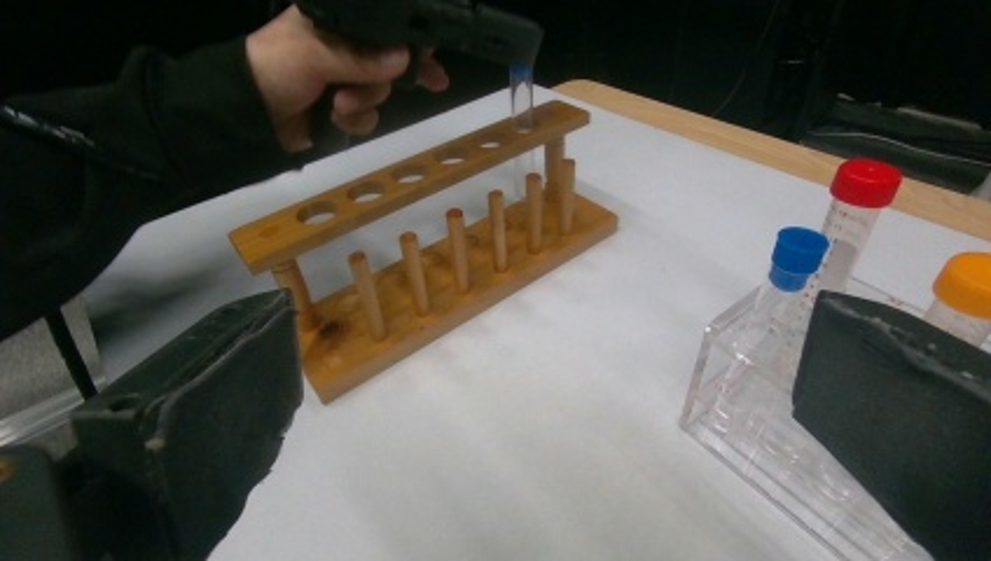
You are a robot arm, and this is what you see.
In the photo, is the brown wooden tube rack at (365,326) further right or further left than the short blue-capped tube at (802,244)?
Left.
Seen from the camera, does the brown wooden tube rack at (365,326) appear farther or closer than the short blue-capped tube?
Farther.
